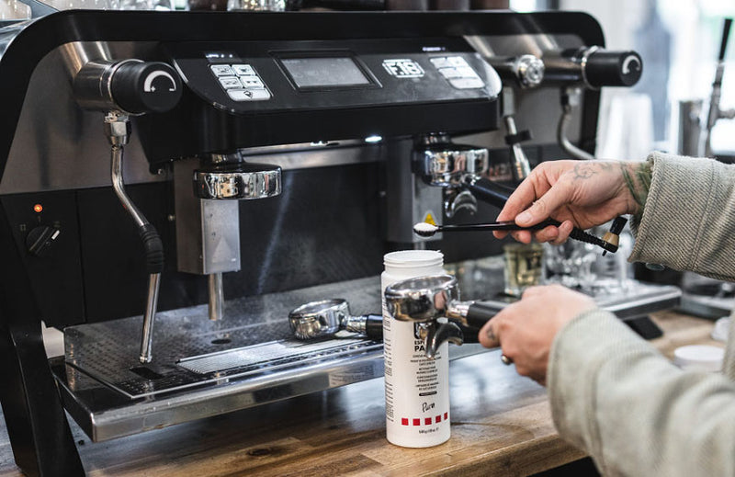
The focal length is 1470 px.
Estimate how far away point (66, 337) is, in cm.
153.6
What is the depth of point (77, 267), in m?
1.534
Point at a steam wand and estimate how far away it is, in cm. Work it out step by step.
Position in the image: (143, 225)
Edge pixels: (114, 111), (151, 359)
Apparent size = sqrt((151 - 114)**2 + (359 - 111)**2) = 251 px
True size ~ 24.5 cm
Distance from the camera = focal length * true size / apparent size = 1470 * 24.5 / 251 = 143.5 cm
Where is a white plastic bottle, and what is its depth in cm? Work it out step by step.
Position in the image: (413, 366)
Edge pixels: (406, 250), (419, 447)
Apparent size = sqrt((419 - 406)**2 + (447 - 250)**2) = 197 px
True size ~ 19.2 cm
Distance from the camera = focal length * true size / apparent size = 1470 * 19.2 / 197 = 143.3 cm
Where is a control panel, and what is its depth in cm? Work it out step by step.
Position in the image: (334, 73)
Edge pixels: (175, 65), (497, 76)
Apparent size = sqrt((497 - 175)**2 + (76 - 65)**2) = 322 px
True size ~ 33.9 cm
Distance from the camera = focal length * true size / apparent size = 1470 * 33.9 / 322 = 154.8 cm
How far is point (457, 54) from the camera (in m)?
1.669
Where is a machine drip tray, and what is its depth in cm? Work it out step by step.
Position in the image: (247, 352)
Edge pixels: (59, 384), (674, 288)
Apparent size = sqrt((674 - 59)**2 + (384 - 288)**2) = 622 px
True size ~ 63.4 cm
Distance from the camera = focal length * true size / apparent size = 1470 * 63.4 / 622 = 149.8 cm
